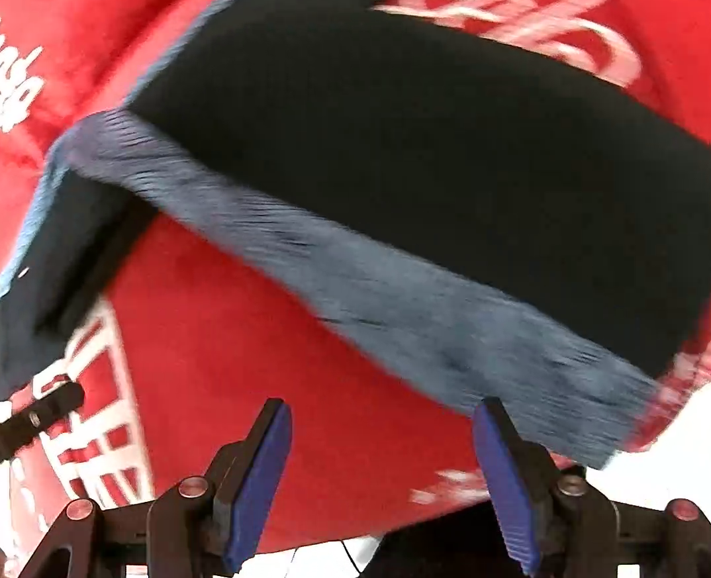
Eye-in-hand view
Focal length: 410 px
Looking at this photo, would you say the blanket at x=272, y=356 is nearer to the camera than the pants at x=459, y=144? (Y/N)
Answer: N
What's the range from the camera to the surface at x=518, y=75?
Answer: around 14.9 cm
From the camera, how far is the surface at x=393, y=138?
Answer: around 17.0 cm
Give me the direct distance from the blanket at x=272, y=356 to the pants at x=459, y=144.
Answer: around 13.6 cm
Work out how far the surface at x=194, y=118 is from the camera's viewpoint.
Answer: around 20.0 cm
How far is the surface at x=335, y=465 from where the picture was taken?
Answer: around 19.5 cm
